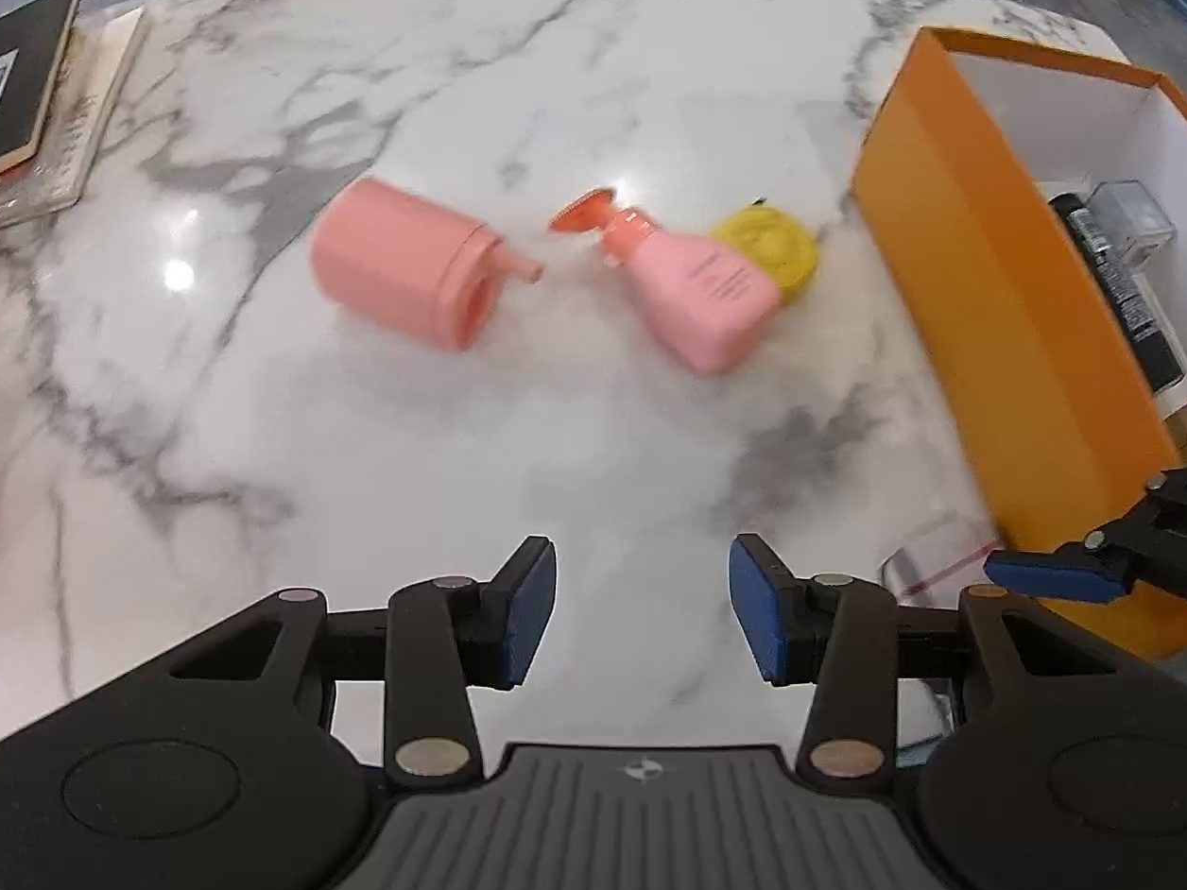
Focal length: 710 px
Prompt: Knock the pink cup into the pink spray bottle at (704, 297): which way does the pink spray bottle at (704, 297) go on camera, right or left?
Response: right

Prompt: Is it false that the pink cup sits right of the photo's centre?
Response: yes

